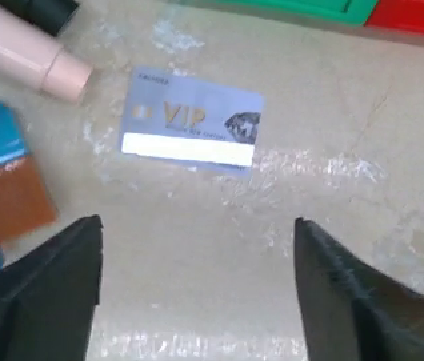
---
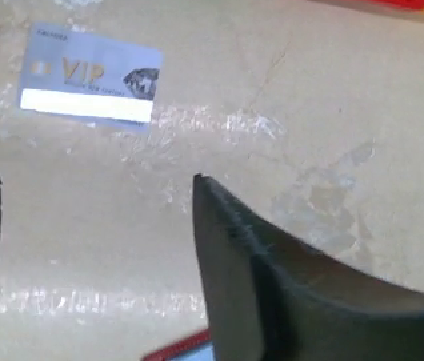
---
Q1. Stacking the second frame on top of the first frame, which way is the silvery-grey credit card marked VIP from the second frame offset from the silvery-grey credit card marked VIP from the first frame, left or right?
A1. left

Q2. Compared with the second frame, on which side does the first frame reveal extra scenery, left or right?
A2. left

